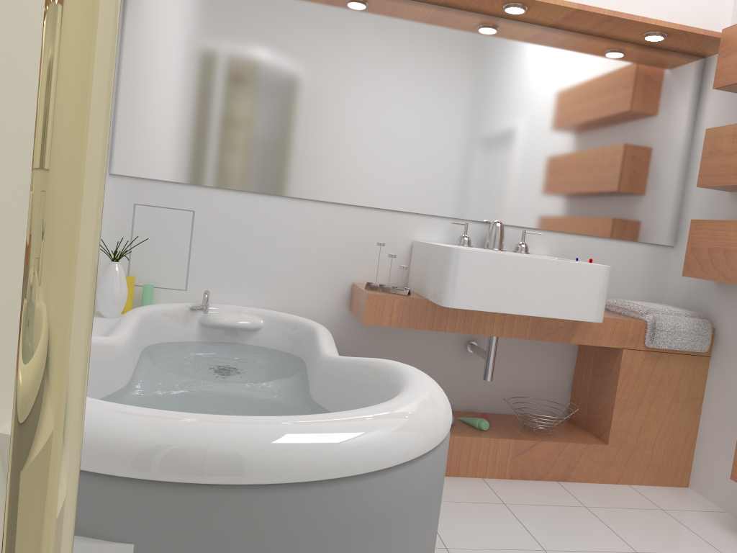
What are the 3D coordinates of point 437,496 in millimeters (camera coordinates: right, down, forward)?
(134, 424, 1231)

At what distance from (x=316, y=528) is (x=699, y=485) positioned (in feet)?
7.78

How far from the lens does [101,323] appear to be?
2340 millimetres

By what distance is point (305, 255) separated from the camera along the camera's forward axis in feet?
8.98

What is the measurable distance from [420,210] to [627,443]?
133 centimetres

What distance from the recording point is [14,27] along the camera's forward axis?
18 centimetres

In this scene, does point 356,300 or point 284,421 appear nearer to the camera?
point 284,421

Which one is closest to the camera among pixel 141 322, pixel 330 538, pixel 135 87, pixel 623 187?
pixel 330 538

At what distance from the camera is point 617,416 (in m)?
2.69

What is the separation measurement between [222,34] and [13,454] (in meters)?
2.65

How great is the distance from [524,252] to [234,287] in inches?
49.8

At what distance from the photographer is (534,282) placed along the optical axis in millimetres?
2354

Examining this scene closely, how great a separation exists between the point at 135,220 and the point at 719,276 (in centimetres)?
234

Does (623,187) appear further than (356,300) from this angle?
Yes

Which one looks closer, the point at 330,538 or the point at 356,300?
the point at 330,538

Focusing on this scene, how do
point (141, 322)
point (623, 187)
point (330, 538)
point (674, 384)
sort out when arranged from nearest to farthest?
point (330, 538) → point (141, 322) → point (674, 384) → point (623, 187)

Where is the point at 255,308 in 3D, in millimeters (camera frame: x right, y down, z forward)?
(-464, 132, 2628)

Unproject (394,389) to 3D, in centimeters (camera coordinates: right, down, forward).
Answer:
(6, 26, 145)

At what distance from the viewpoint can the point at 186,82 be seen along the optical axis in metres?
2.57

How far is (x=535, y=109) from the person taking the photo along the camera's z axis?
2848 millimetres

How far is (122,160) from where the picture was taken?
8.38ft

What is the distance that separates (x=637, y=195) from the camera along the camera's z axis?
2.98 m

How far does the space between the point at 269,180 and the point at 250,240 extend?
0.87 ft
